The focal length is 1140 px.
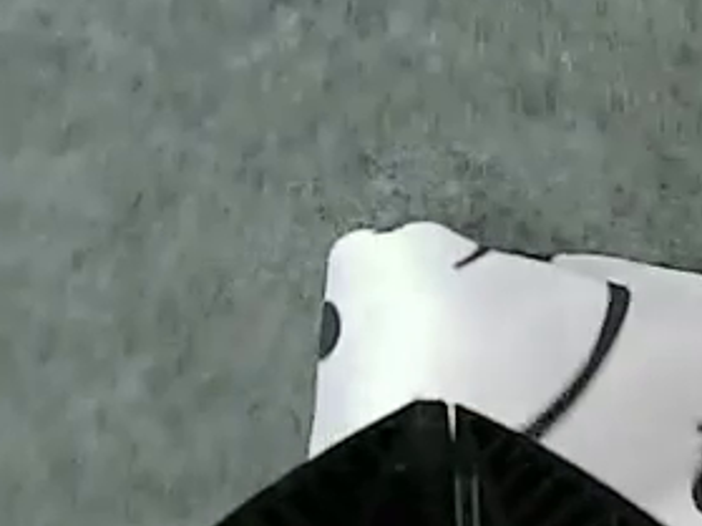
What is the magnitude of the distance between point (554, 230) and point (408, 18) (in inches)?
1.92

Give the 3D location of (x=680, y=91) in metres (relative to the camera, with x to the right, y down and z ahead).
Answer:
(0.063, -0.033, 0.213)

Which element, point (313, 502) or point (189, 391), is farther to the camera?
point (189, 391)

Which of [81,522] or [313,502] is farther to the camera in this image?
[81,522]

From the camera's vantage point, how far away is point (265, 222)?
0.207 m

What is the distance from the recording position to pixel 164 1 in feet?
0.708

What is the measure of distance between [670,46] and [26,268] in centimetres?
12.4

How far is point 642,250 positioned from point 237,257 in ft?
0.241

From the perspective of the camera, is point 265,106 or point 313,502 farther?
point 265,106

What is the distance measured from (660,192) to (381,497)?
0.371 ft

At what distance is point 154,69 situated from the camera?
213 millimetres

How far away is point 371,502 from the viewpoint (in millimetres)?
116

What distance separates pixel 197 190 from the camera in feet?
0.682

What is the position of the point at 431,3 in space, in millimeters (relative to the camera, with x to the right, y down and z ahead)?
(15, -49, 216)

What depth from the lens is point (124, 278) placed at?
20.4 cm

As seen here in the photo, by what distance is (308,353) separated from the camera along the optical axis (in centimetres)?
20.2

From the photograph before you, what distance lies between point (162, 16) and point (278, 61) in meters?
0.022

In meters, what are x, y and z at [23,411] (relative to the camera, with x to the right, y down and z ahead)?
(-0.054, 0.025, 0.199)

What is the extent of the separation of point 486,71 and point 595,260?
1.64 inches

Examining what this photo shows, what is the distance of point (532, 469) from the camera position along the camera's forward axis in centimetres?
11.9

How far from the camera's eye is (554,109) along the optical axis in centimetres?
21.2
